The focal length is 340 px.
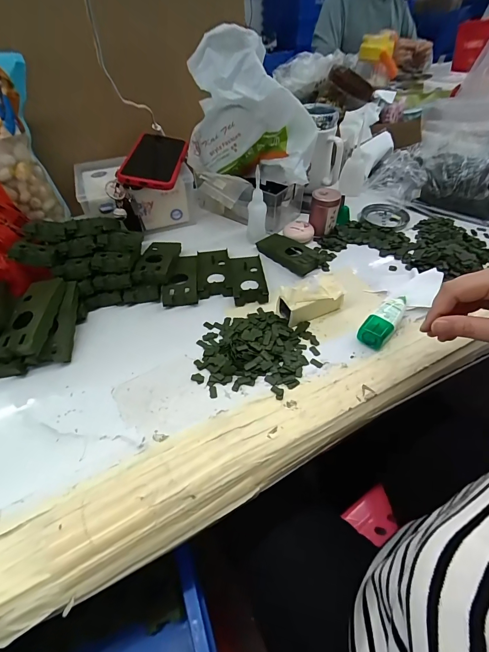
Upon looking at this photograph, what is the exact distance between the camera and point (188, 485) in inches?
11.40

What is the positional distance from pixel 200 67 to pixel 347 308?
0.359m

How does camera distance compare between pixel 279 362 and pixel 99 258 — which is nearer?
pixel 279 362

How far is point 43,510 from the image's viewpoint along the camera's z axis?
0.925ft

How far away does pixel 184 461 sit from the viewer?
0.989ft

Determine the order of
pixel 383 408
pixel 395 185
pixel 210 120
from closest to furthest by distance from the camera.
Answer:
pixel 383 408
pixel 210 120
pixel 395 185

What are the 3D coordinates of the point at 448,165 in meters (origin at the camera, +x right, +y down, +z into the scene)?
(0.349, -0.275, 0.578)

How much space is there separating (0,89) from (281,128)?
1.222 feet

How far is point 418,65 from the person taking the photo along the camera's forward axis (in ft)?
4.455

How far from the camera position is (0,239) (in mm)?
410

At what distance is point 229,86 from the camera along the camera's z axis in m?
0.441

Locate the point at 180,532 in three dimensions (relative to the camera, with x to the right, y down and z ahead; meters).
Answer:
(-0.054, 0.172, 0.280)

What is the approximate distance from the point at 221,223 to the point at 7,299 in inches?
13.82

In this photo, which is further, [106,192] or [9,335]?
[106,192]

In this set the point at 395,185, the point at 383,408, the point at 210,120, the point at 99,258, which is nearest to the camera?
the point at 383,408

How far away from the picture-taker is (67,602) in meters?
0.254

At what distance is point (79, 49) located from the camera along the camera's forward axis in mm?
476

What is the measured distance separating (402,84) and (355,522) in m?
1.517

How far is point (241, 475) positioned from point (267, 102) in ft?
1.524

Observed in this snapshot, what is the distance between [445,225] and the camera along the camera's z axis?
567 millimetres

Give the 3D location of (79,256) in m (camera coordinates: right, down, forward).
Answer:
(-0.214, -0.091, 0.437)

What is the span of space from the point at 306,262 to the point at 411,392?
21.9 cm

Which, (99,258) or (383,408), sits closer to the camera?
(383,408)
